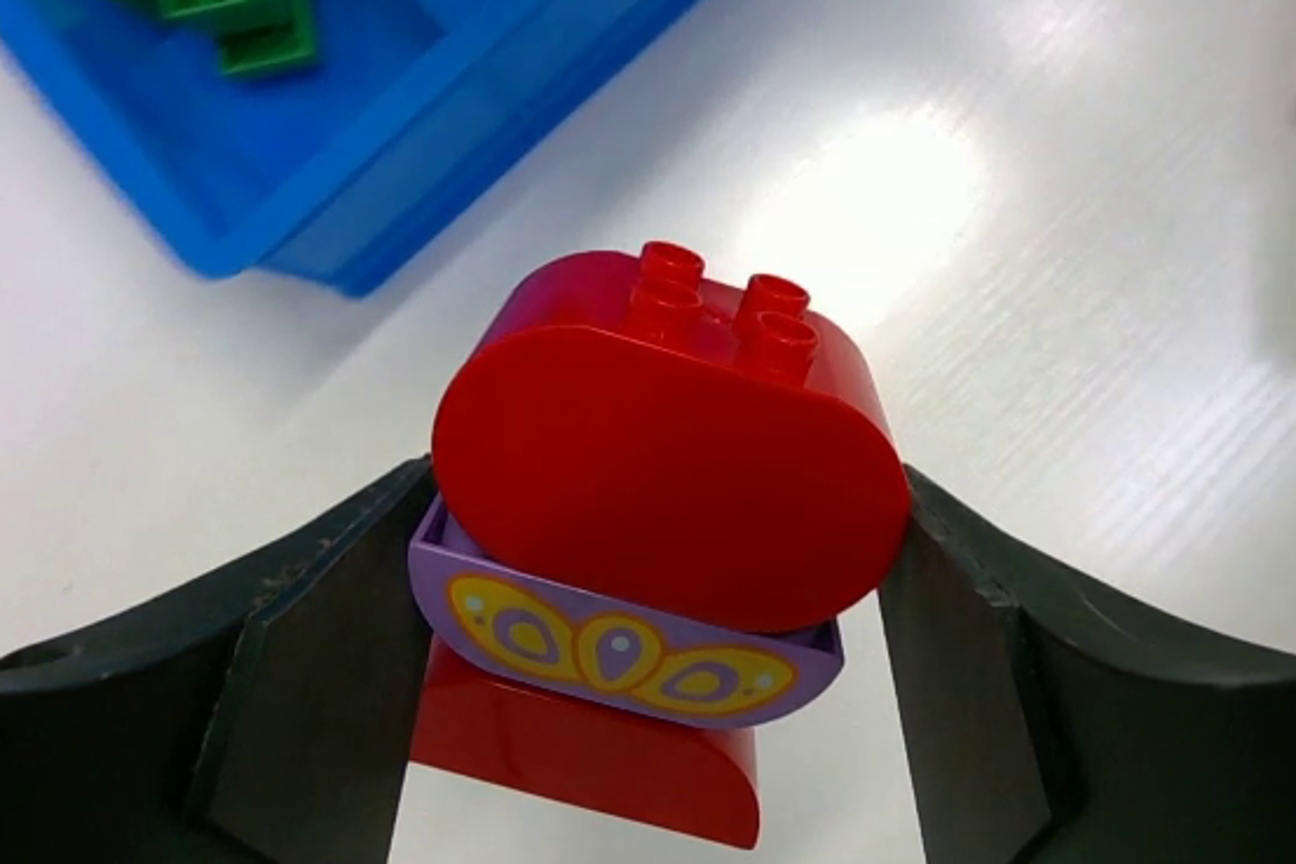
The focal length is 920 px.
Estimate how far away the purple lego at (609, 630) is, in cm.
13.0
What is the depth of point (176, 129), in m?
0.268
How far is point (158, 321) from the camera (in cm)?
31.7
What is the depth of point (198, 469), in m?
0.313
